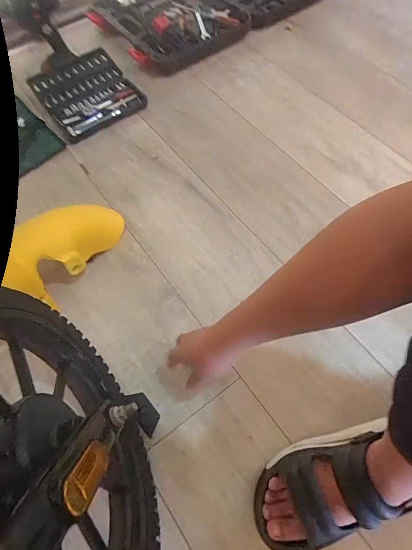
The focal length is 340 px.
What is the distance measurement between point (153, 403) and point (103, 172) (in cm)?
52.4

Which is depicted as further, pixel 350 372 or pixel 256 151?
pixel 256 151

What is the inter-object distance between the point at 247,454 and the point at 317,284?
0.355m

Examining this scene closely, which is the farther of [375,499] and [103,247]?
[103,247]

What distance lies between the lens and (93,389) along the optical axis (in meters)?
0.503

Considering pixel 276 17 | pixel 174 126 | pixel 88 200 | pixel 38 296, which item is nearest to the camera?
pixel 38 296

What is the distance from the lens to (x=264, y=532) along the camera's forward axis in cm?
45.9

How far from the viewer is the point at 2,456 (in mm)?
303

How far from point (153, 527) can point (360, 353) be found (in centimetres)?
40.5

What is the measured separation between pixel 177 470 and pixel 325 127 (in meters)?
0.793

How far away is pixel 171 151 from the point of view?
2.678 ft

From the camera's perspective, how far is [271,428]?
21.23 inches

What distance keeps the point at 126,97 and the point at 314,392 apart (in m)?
0.797

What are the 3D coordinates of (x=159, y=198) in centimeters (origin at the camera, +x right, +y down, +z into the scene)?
(-10.2, -16.8, 75.4)

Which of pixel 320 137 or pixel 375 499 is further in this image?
pixel 320 137

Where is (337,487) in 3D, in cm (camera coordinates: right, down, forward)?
(17.2, 27.8, 45.1)

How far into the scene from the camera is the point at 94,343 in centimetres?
61.9

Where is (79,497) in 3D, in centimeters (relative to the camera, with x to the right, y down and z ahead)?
(-8.3, 14.7, 22.7)

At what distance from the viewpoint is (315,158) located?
0.790m

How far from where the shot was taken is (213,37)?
97.5cm

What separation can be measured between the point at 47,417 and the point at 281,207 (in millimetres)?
585

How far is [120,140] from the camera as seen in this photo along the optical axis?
0.837 meters

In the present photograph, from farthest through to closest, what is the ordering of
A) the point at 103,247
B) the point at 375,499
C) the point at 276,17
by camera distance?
the point at 276,17 → the point at 103,247 → the point at 375,499
